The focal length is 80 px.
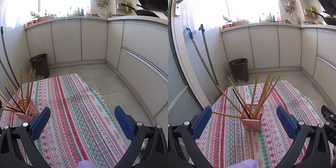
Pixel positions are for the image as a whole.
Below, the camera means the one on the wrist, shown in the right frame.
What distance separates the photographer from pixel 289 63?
3.826ft

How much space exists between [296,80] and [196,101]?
1.158 metres

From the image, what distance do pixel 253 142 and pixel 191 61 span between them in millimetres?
602

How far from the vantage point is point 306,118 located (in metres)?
0.287

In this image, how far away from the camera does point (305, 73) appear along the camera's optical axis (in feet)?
3.567

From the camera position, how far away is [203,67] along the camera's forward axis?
57.3 centimetres

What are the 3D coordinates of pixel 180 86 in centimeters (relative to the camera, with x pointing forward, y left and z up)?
(25.7, 33.2, -1.1)

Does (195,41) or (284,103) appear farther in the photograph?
(195,41)

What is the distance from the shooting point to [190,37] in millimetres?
361

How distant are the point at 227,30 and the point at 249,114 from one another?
44.07 inches

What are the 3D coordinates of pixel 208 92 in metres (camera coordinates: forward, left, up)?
(0.630, 0.389, -0.072)

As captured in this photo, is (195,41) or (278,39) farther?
(278,39)

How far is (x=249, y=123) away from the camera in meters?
0.246

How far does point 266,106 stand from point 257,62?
91.5 centimetres

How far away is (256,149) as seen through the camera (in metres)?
0.218

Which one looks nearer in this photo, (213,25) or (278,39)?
(213,25)

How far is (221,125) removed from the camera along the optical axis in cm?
31.6
